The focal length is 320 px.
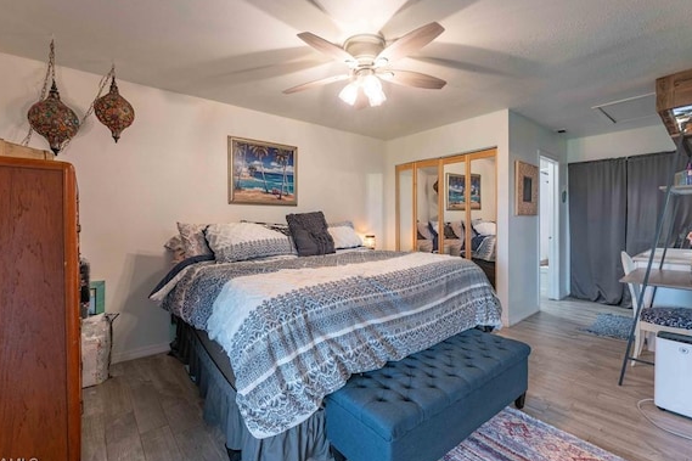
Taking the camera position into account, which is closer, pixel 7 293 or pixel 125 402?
pixel 7 293

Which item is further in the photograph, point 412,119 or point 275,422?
point 412,119

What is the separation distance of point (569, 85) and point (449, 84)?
44.5 inches

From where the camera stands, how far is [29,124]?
7.68 feet

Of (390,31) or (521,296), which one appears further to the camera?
(521,296)

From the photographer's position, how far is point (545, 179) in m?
5.47

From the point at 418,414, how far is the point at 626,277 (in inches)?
92.7

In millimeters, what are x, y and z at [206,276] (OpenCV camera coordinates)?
(-970, 318, 2230)

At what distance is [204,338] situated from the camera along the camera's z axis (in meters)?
2.20

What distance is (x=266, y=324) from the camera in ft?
4.95

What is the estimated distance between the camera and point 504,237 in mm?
3705

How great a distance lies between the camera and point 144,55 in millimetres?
2372

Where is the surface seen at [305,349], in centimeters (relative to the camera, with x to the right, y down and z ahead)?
(-19, 57, 156)

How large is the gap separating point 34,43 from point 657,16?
412 centimetres

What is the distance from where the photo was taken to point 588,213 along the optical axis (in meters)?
4.81

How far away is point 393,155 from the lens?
499 centimetres

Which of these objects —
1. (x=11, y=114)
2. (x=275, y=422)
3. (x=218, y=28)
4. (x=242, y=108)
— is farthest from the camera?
(x=242, y=108)

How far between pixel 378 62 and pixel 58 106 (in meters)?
2.21

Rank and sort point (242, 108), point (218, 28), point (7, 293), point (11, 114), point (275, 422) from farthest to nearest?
point (242, 108) > point (11, 114) > point (218, 28) > point (275, 422) > point (7, 293)

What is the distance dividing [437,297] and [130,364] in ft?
8.76

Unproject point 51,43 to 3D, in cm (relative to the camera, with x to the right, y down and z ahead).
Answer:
(-208, -132, 221)

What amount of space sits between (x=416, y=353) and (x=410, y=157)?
3.33 meters

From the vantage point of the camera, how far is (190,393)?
2.36 metres
